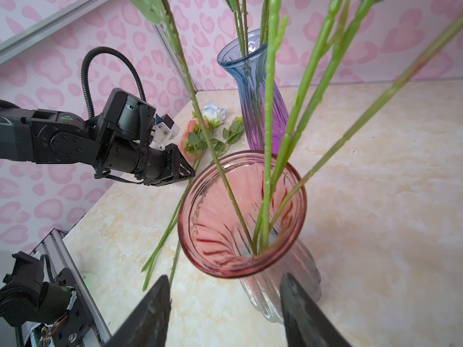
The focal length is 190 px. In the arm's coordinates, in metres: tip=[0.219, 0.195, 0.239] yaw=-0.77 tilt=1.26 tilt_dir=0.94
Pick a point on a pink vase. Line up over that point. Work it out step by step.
Pink vase: pixel (230, 264)
Where the gripper would land: (294, 337)
Gap right in the image ≈ -0.005 m
Gap up in the image ≈ 0.019 m
Image right, in the arm's axes = (cos(yaw), sin(yaw)) = (cos(-0.77), sin(-0.77)) = (0.718, -0.696)
Image up, in the arm's axes = (-sin(yaw), cos(yaw)) = (0.696, 0.718)
Move = gap right × image right + gap up × image up = -0.005 × (0.718, -0.696) + 0.019 × (0.696, 0.718) = (0.010, 0.017) m
New position = tip + move = (0.219, 0.195) + (0.010, 0.017) = (0.229, 0.212) m
Distance to move = √(0.010² + 0.017²) = 0.01972 m
Lined up already (within 0.02 m)? 0.01972 < 0.02, so yes
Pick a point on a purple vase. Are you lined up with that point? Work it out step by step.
Purple vase: pixel (246, 68)
Where the gripper would land: (294, 337)
Gap right in the image ≈ 0.032 m, ignoring height (the point only appears left of the landing spot because of the viewpoint)
Gap up in the image ≈ 0.299 m
Image right, in the arm's axes = (cos(yaw), sin(yaw)) = (cos(-0.77), sin(-0.77)) = (0.718, -0.696)
Image up, in the arm's axes = (-sin(yaw), cos(yaw)) = (0.696, 0.718)
Move = gap right × image right + gap up × image up = 0.032 × (0.718, -0.696) + 0.299 × (0.696, 0.718) = (0.231, 0.192) m
New position = tip + move = (0.219, 0.195) + (0.231, 0.192) = (0.450, 0.387) m
Distance to move = √(0.231² + 0.192²) = 0.300 m
Lined up (within 0.02 m)? 0.300 ≥ 0.02, so no
